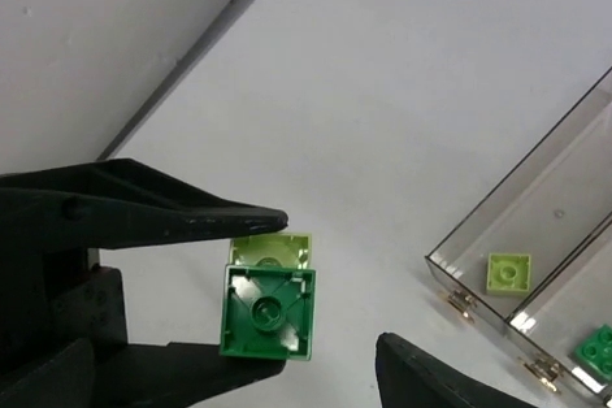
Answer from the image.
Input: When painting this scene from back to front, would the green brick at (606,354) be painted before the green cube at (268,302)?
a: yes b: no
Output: a
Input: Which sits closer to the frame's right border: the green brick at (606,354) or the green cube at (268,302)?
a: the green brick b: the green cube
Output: a
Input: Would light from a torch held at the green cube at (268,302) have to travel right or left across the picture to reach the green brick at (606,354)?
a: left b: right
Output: b
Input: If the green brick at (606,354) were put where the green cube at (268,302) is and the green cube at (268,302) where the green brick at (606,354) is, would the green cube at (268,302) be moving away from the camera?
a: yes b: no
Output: a
